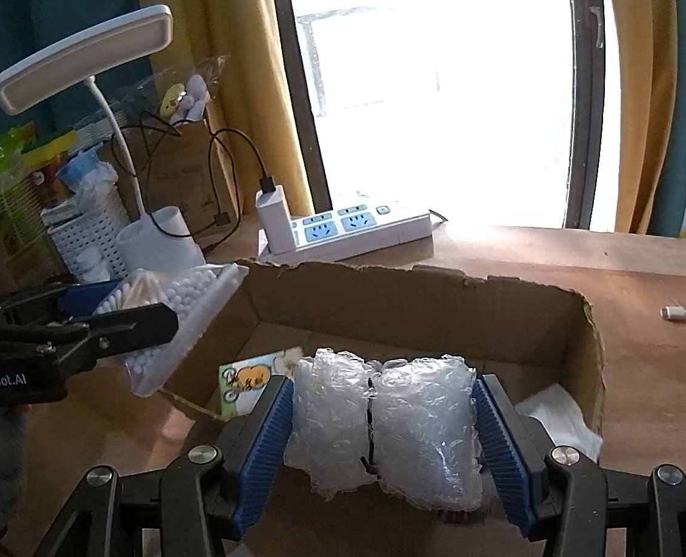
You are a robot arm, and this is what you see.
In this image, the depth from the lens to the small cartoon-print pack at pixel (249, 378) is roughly 0.245 metres.
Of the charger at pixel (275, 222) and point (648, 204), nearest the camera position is the charger at pixel (275, 222).
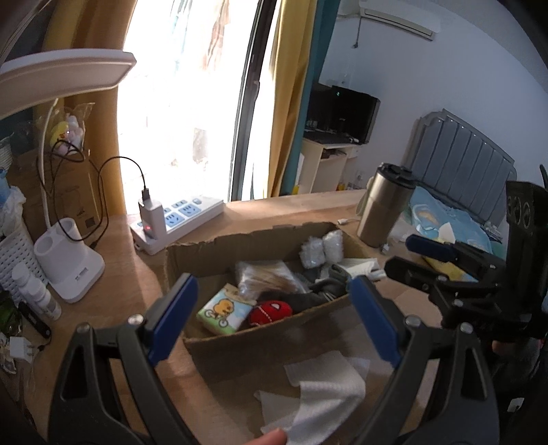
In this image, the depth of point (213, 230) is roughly 0.385 metres.
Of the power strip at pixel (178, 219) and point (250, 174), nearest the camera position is the power strip at pixel (178, 219).
